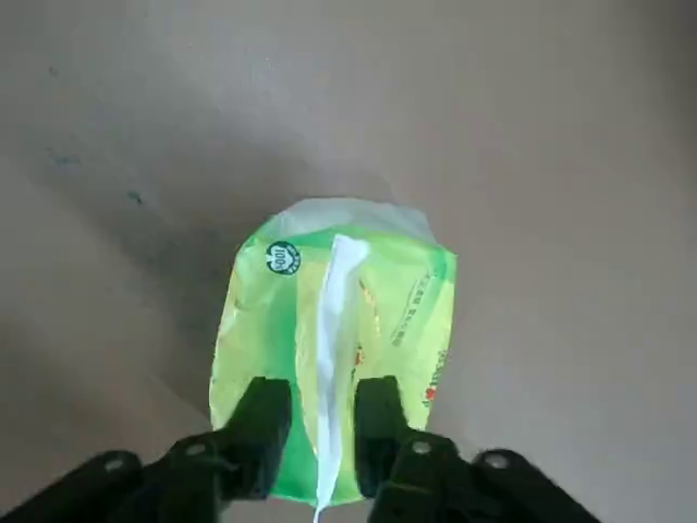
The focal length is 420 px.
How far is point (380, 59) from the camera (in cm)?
21.0
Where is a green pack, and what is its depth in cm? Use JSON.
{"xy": [342, 289], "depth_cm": 17.0}
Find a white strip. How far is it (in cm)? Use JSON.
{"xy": [350, 251], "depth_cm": 16.5}
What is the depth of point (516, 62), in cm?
22.4
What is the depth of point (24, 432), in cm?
21.7
